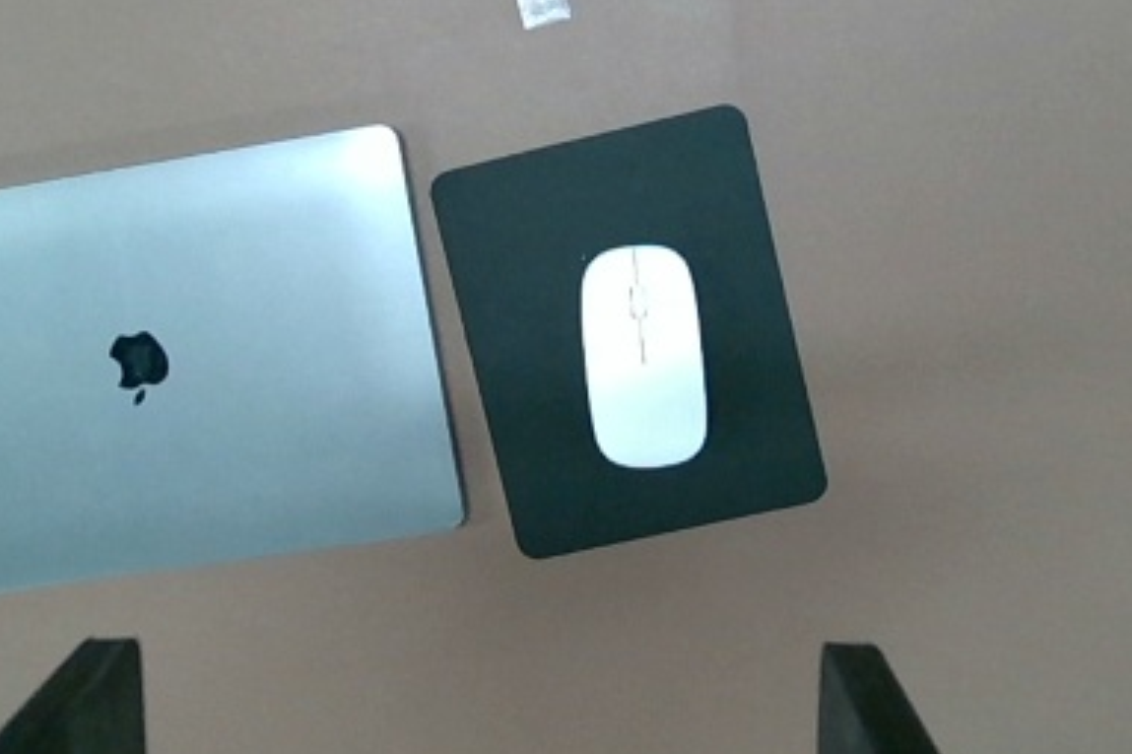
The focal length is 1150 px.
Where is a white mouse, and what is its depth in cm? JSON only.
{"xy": [642, 341], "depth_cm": 57.0}
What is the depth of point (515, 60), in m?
0.58
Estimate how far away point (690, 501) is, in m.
0.59
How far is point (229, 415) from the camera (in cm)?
59.2
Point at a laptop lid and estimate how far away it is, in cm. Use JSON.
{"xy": [169, 365], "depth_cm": 59.2}
